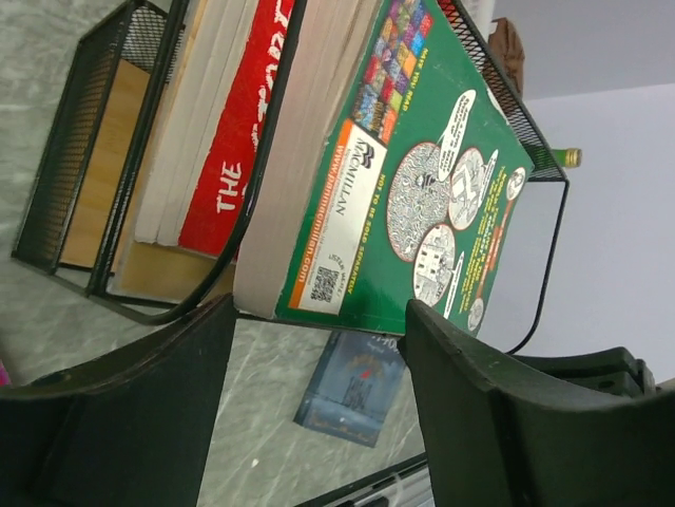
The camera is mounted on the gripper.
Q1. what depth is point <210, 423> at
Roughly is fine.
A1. approx. 12 cm

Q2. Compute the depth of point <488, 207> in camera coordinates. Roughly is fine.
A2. approx. 25 cm

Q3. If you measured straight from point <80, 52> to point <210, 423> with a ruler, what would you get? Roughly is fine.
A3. approx. 29 cm

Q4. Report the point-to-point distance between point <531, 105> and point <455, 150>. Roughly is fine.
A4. approx. 70 cm

